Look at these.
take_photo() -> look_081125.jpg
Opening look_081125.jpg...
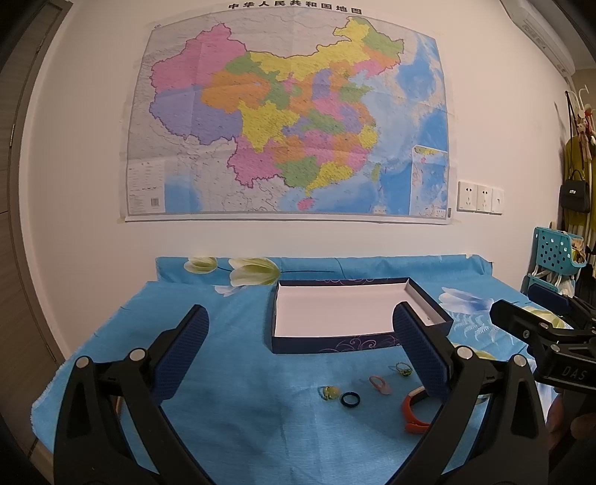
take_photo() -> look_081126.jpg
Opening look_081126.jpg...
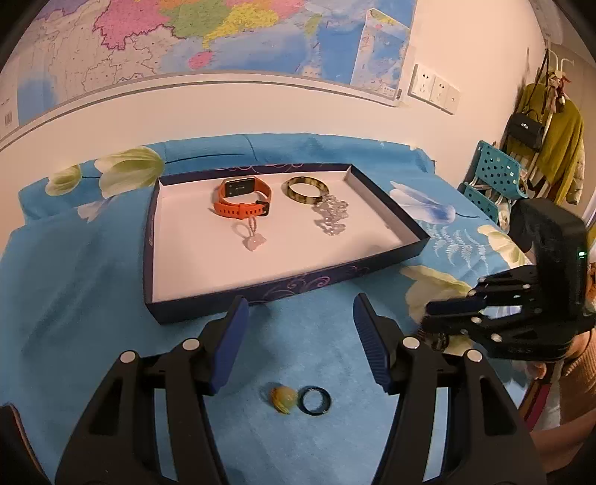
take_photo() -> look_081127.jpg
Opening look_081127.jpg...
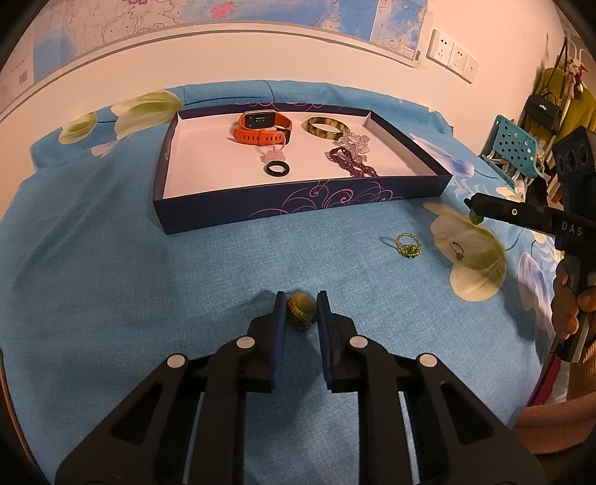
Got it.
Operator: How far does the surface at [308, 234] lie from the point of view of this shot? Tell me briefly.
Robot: The camera depth at the surface at [308, 234] is 16.8 centimeters.
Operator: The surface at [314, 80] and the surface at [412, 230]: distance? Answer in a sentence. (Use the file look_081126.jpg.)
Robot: Going straight from the surface at [314, 80] to the surface at [412, 230] covers 30.2 centimeters.
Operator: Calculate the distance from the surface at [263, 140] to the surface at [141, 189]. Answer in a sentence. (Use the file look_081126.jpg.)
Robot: A straight line from the surface at [263, 140] to the surface at [141, 189] would be 21.4 centimeters long.
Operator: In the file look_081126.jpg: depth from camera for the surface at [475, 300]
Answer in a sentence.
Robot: Looking through the camera, the surface at [475, 300] is about 14.8 centimeters away.
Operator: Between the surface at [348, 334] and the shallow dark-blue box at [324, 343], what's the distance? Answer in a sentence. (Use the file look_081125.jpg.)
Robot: As the crow flies, the surface at [348, 334] to the shallow dark-blue box at [324, 343] is 6.4 centimeters.
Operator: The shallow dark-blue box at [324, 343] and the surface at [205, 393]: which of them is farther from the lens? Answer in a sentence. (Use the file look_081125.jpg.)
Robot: Of the shallow dark-blue box at [324, 343] and the surface at [205, 393], the camera is farther from the shallow dark-blue box at [324, 343].
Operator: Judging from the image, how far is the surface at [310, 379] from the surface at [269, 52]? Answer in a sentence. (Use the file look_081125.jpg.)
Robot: As the crow flies, the surface at [310, 379] to the surface at [269, 52] is 67.6 centimeters.
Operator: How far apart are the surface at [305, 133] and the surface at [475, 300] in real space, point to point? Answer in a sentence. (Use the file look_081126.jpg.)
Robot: Going straight from the surface at [305, 133] to the surface at [475, 300] covers 38.5 centimeters.
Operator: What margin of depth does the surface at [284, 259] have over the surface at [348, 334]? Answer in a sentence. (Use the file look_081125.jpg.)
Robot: Compared with the surface at [348, 334], the surface at [284, 259] is farther from the lens by 21.1 centimeters.
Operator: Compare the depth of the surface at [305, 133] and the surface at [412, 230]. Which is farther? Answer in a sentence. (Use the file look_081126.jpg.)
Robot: As for the surface at [305, 133] and the surface at [412, 230], the farther away is the surface at [305, 133].
